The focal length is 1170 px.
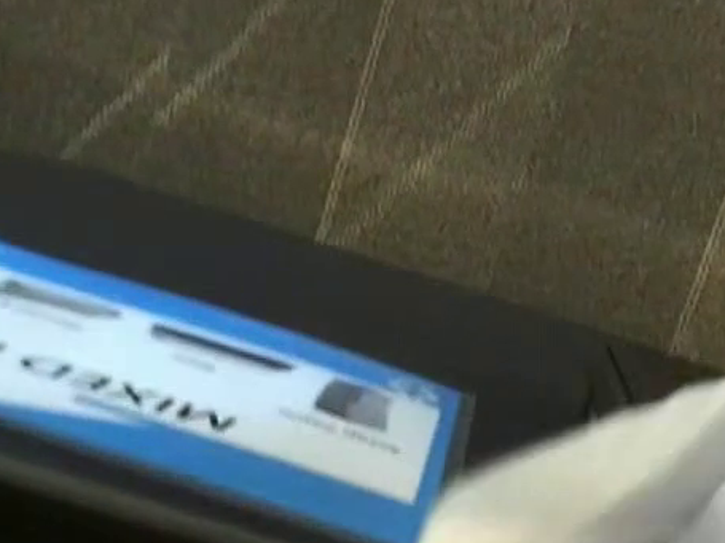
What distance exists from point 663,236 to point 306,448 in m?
0.611

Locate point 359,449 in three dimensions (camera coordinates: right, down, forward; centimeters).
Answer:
(-0.1, 6.1, 39.7)

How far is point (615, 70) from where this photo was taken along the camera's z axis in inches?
36.13

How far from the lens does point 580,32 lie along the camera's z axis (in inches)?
36.12

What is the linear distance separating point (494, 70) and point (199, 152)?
9.68 inches

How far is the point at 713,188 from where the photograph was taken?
91.8 cm

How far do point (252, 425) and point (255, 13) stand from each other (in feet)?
2.038

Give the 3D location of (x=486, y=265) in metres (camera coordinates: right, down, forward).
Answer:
(0.102, -0.005, 0.951)

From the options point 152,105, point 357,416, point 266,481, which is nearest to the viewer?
point 266,481

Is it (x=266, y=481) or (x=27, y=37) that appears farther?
(x=27, y=37)

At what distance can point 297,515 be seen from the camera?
324 millimetres

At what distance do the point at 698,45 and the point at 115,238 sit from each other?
488 mm

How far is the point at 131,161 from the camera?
0.985m

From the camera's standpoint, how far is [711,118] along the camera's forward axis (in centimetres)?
91.2

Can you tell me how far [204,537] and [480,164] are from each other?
66.7 cm

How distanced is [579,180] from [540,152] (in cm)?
3.8

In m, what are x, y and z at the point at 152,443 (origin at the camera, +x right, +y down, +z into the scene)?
(-0.061, 0.051, 0.345)

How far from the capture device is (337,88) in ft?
3.122

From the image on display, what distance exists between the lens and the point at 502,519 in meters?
0.152

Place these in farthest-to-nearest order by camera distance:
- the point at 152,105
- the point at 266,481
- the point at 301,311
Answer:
the point at 152,105 → the point at 301,311 → the point at 266,481

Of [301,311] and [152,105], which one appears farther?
[152,105]

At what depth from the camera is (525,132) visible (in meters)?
0.934
